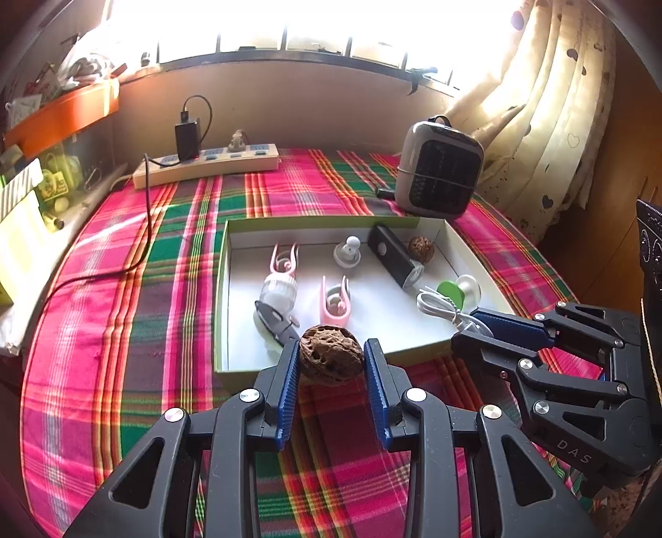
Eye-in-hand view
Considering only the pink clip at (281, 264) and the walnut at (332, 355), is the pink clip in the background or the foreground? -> the background
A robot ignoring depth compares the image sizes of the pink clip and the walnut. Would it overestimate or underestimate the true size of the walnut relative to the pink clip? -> overestimate
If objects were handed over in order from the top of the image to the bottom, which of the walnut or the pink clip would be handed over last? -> the walnut
